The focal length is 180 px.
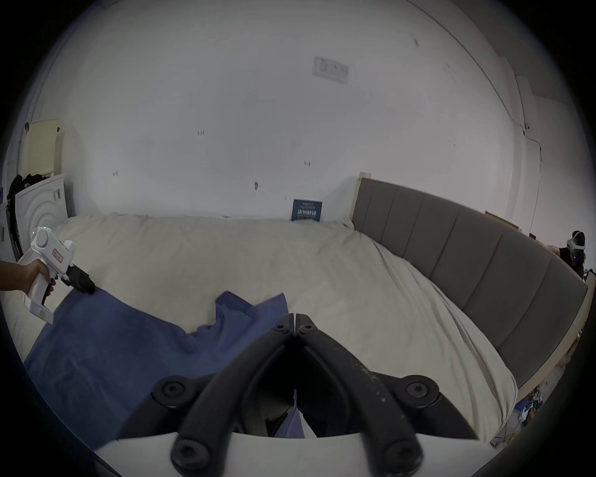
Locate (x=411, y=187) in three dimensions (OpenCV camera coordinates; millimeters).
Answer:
(873, -399, 1137)

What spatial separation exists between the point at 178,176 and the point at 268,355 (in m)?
1.071

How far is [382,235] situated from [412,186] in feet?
2.477

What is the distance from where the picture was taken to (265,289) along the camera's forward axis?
0.417 metres

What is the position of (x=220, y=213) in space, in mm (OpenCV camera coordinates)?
(-445, -146, 949)

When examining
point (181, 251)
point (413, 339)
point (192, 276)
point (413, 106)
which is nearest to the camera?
point (413, 339)

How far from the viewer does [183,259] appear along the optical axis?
0.471 metres

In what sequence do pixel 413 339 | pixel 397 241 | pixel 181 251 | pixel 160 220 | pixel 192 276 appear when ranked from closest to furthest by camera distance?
1. pixel 413 339
2. pixel 192 276
3. pixel 181 251
4. pixel 397 241
5. pixel 160 220

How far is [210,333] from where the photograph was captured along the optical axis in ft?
0.837

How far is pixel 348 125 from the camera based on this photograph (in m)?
0.888

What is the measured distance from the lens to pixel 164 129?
676mm

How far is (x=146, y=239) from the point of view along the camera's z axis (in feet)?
1.743

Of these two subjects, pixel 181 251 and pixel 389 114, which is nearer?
pixel 181 251

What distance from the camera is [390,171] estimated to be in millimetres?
1057

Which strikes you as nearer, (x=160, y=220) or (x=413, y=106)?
(x=160, y=220)

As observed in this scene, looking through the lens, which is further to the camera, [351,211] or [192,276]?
[351,211]

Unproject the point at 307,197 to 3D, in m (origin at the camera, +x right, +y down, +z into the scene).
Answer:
(0.057, -0.248, 1.021)

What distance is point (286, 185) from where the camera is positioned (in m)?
0.970

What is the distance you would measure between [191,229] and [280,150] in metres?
0.614

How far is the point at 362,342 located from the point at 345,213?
914 millimetres

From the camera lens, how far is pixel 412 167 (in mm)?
1072

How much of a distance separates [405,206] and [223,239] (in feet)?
2.354

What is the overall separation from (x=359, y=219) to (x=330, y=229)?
181 millimetres
